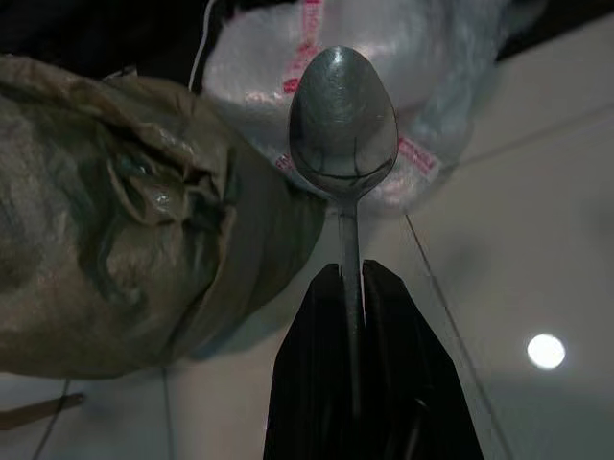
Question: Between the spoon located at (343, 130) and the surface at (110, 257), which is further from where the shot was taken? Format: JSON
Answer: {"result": "surface at (110, 257)"}

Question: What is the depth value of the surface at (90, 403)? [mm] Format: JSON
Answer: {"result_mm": 876}

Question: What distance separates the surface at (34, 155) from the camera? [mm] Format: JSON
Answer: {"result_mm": 453}

